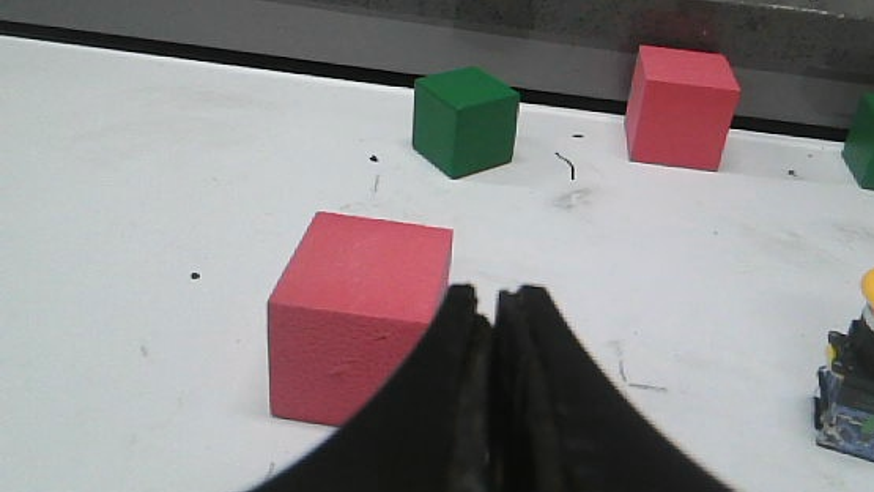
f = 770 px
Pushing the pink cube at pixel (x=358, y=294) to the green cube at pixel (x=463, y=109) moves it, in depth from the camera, farther
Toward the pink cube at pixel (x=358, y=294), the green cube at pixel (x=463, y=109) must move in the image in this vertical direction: down.
